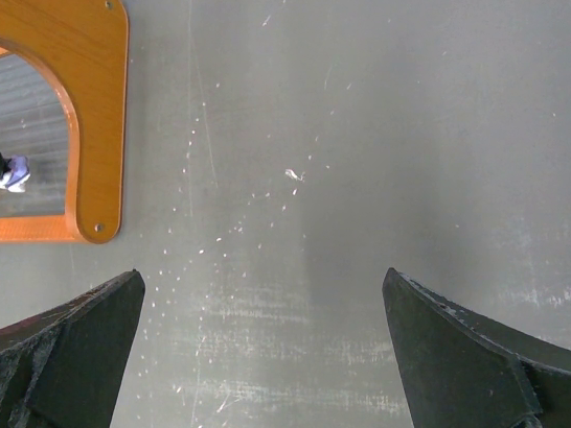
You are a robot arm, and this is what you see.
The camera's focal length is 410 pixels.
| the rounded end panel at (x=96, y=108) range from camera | 284 millimetres |
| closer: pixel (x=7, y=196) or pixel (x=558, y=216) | pixel (x=558, y=216) |
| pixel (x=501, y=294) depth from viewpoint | 201 millimetres |
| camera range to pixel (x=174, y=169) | 289 millimetres |
